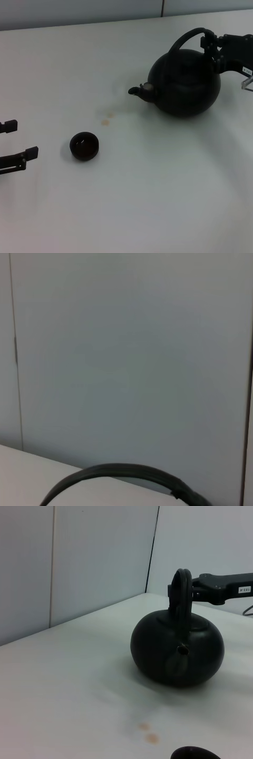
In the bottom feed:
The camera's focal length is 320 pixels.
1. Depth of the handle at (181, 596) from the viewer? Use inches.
approx. 16.0 in
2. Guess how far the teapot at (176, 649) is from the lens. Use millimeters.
approx. 404 mm
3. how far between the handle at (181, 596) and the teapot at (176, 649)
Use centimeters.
approx. 6.7 cm
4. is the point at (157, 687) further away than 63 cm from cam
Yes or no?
no
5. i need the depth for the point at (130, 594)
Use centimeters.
approx. 85.8 cm
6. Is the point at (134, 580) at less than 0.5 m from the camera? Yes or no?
no
